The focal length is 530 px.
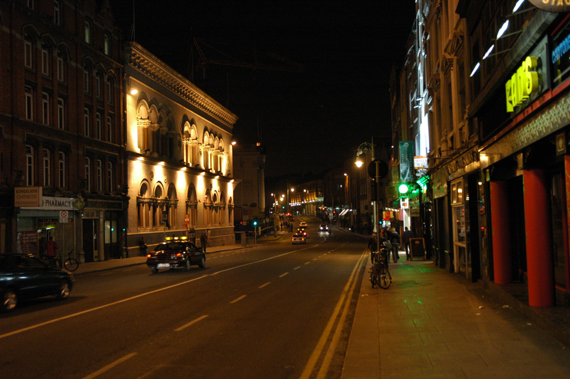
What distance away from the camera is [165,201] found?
46688 millimetres

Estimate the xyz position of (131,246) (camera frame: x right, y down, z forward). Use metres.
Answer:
(-11.54, 4.28, 39.72)

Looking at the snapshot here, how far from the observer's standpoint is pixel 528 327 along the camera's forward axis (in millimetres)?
9641

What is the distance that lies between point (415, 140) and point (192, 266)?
16092 millimetres

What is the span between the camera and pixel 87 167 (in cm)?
3509

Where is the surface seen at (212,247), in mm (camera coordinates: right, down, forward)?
(-7997, 6404, 58188)

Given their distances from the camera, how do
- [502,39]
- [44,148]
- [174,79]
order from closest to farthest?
[502,39] < [44,148] < [174,79]

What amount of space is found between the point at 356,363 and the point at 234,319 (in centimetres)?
471

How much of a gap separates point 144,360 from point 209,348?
3.88 ft

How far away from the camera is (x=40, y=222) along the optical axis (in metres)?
29.8

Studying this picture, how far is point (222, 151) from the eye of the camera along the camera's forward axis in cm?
6575

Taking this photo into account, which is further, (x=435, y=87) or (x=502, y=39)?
(x=435, y=87)

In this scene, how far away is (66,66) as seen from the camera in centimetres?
3262

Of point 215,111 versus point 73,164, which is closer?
point 73,164

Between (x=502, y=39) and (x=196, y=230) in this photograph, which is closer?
(x=502, y=39)

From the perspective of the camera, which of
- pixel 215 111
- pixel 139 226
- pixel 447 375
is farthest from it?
pixel 215 111

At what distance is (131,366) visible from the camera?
772cm

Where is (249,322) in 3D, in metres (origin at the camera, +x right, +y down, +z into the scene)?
(-0.76, 2.84, 11.32)

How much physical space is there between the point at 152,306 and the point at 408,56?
2789 centimetres

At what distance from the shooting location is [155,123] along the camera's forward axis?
148ft

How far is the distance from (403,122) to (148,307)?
31116mm

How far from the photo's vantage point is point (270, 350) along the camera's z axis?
28.7 feet

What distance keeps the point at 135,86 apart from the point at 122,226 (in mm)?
11169
